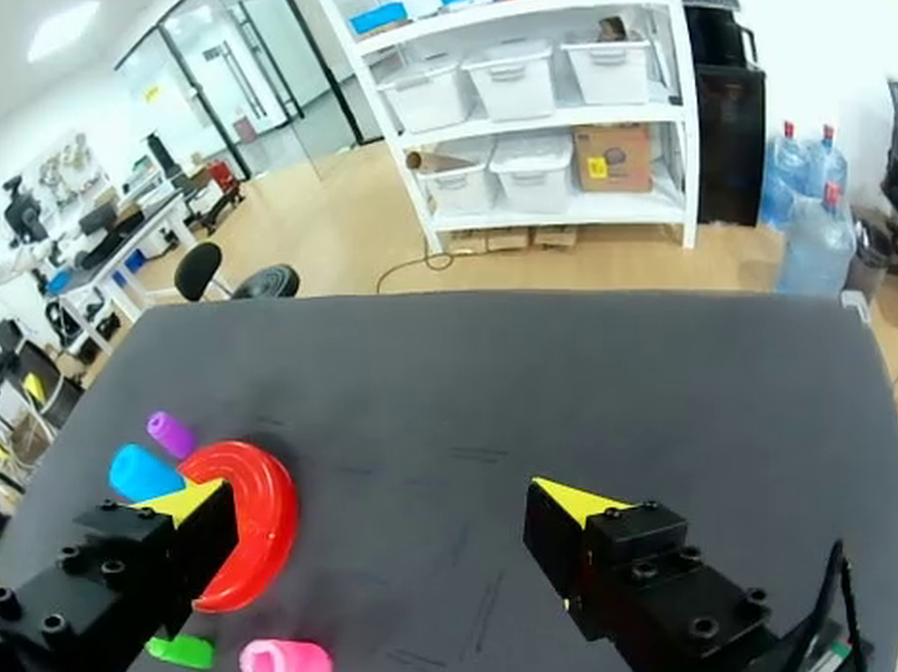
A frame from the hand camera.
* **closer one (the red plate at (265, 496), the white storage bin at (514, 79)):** the red plate
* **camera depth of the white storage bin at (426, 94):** 1188 mm
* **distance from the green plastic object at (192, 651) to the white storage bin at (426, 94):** 1486 mm
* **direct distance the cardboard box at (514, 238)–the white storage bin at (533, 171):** 310 mm
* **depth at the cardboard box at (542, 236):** 1466 mm
